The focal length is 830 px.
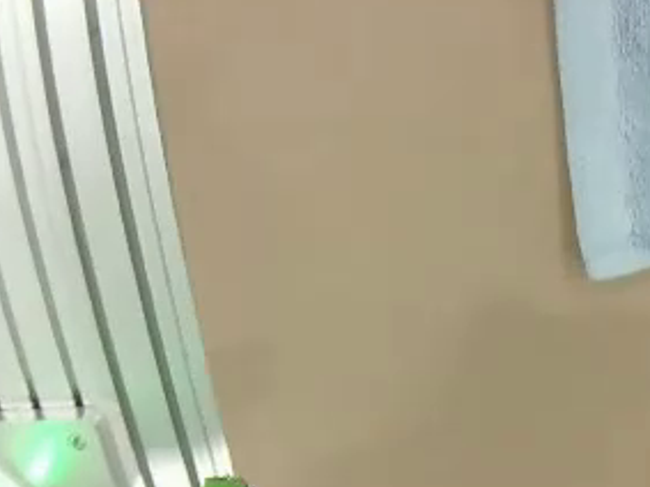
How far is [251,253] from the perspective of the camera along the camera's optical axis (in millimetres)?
281

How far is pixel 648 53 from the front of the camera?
24.1cm

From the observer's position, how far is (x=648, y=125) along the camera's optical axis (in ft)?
0.813

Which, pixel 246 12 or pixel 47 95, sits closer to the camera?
pixel 246 12

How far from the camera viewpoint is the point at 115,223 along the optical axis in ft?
1.433

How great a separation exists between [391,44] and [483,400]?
0.128m

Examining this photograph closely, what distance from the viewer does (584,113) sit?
25.0 cm

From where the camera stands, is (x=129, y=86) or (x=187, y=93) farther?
(x=129, y=86)

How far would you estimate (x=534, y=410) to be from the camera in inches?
11.30

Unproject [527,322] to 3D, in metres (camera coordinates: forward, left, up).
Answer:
(0.276, -0.068, -0.027)

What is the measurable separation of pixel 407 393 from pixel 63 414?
273mm

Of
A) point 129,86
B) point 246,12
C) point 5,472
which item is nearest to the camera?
point 246,12

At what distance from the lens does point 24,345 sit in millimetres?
471

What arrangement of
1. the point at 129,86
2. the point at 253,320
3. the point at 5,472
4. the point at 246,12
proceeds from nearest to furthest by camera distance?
1. the point at 246,12
2. the point at 253,320
3. the point at 129,86
4. the point at 5,472

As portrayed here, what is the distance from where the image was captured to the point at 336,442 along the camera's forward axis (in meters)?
0.302

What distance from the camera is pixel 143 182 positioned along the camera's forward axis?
0.428 meters

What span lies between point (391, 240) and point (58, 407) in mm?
296

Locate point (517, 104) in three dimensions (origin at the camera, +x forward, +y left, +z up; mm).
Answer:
(252, -59, 44)

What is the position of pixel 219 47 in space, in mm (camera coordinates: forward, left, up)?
(259, 35, 62)

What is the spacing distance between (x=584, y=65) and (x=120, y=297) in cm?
29.4

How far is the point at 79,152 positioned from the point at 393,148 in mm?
225

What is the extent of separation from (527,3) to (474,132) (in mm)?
44
